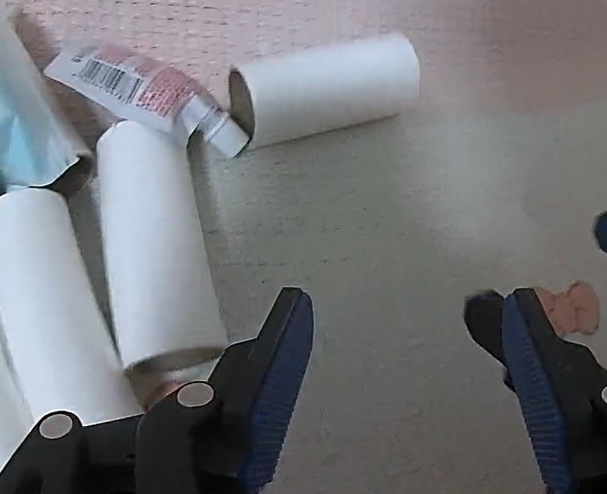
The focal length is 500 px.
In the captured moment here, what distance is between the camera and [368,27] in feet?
0.902

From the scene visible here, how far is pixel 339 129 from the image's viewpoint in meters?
0.272

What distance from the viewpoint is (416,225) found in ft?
0.843

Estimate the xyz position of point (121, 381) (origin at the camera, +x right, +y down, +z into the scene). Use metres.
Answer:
(-0.069, 0.051, 0.172)

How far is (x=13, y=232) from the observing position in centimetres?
17.3

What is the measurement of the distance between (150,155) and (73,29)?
0.103 meters

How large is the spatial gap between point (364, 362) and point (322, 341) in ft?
0.071

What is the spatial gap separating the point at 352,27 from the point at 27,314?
23.0 cm

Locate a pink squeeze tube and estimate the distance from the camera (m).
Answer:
(143, 89), 0.207 m

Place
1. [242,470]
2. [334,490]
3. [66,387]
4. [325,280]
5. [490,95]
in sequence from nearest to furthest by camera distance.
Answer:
[242,470], [66,387], [334,490], [325,280], [490,95]

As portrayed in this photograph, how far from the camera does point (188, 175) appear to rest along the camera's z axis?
0.215 meters

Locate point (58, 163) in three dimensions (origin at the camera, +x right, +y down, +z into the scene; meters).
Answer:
(-0.101, -0.029, 0.183)

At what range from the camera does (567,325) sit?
9.71 inches

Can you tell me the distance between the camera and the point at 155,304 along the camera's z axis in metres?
0.179

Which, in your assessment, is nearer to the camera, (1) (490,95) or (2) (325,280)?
(2) (325,280)

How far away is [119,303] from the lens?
0.178 meters

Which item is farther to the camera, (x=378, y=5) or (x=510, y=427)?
(x=378, y=5)

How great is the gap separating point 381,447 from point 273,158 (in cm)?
15.1
